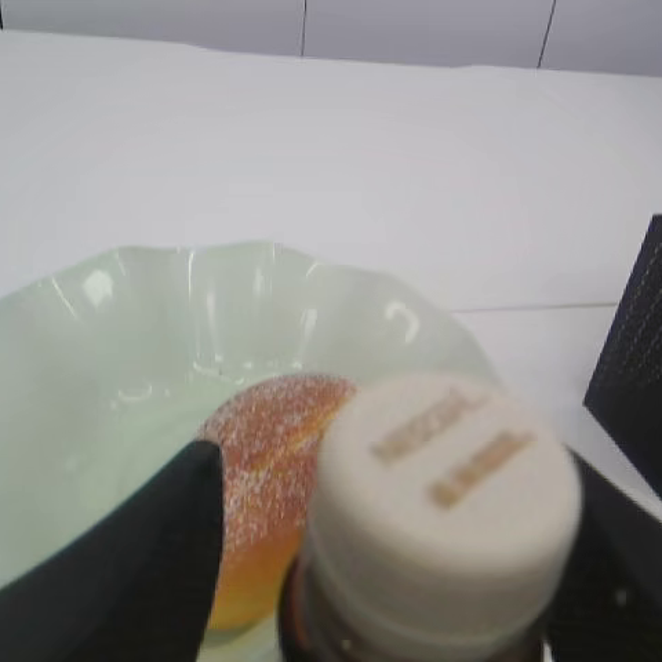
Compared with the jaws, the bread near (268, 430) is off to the left.
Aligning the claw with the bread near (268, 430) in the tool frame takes 0.035 metres left and 0.048 metres down.
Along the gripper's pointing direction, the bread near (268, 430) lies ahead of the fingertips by 0.097 metres.
